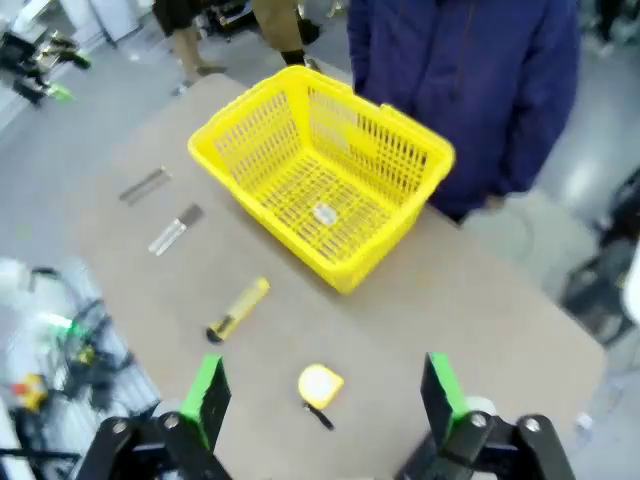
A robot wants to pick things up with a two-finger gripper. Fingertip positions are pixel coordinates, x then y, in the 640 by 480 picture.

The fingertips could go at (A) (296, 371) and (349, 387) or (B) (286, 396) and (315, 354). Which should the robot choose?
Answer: A

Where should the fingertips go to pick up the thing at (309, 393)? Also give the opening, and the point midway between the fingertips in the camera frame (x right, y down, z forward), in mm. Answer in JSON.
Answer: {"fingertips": [[298, 370], [338, 402]], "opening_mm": 83, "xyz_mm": [-4, 212, 542]}

